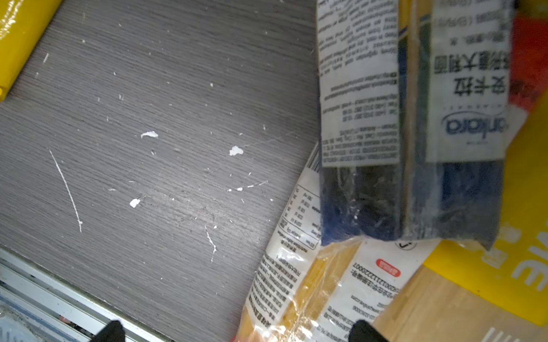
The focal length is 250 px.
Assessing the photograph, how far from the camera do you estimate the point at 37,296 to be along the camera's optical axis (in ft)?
0.78

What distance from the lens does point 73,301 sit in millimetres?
235

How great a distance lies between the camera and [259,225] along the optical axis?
0.20 metres

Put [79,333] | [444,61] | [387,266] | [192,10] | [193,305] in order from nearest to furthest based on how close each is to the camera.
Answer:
[444,61], [387,266], [192,10], [193,305], [79,333]

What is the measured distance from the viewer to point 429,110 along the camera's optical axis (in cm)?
11.7

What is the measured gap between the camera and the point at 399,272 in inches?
5.73

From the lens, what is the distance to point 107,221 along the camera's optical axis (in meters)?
0.21

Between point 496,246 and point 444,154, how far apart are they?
0.07m

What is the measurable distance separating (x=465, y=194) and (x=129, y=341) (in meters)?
0.30

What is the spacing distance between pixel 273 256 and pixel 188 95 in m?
0.13

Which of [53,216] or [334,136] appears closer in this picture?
[334,136]

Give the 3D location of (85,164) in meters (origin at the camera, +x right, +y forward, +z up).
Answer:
(-0.174, 0.207, 0.006)

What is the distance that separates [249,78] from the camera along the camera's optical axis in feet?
0.60

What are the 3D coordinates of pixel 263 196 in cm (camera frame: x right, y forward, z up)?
(-1.0, 19.5, -1.9)

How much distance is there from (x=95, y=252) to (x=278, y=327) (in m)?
0.20

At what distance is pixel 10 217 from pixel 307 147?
1.033 ft

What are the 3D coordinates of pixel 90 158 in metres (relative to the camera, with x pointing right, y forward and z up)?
(-0.167, 0.206, 0.011)

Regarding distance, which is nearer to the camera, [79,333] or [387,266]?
[387,266]

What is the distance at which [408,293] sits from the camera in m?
0.15

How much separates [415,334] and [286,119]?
14.7 cm

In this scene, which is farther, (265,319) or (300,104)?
(300,104)

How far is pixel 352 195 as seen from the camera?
12.6cm

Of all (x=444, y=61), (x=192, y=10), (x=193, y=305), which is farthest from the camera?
(x=193, y=305)
